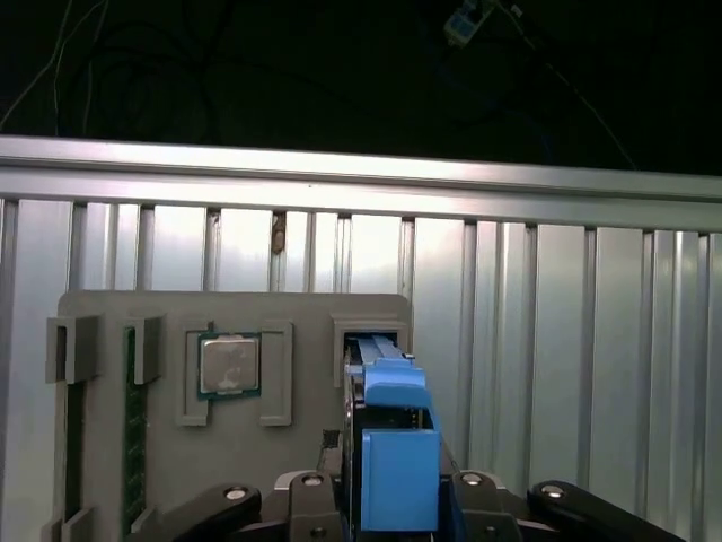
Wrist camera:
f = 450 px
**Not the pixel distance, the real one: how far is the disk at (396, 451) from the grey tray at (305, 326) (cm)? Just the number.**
15.8

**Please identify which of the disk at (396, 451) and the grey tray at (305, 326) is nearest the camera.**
disk

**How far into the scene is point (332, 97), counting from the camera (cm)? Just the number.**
108.1

